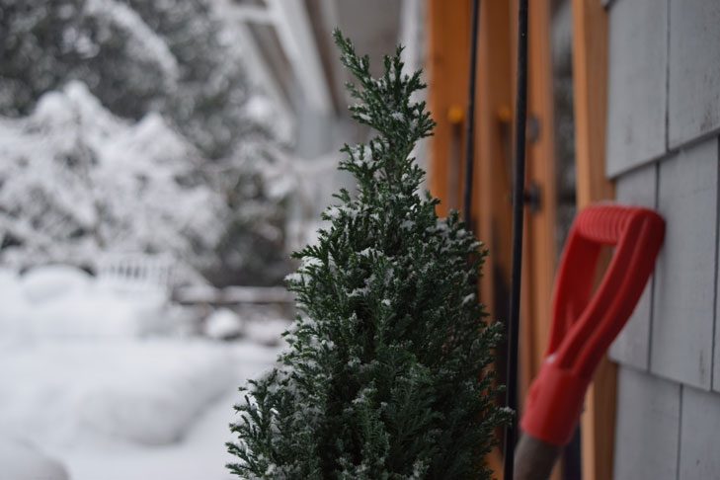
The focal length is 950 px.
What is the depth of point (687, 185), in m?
0.768
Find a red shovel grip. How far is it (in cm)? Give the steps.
Pixel: (590, 314)
Edge pixels: (540, 439), (629, 207)
Apparent size = √((629 − 540)² + (439 − 207)²) = 248 px
Physical size ≈ 21.0 cm
Distance = focal length × physical size ÷ apparent size = 950 × 21.0 ÷ 248 = 80.4 cm
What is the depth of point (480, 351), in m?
0.741
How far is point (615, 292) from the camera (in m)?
0.796
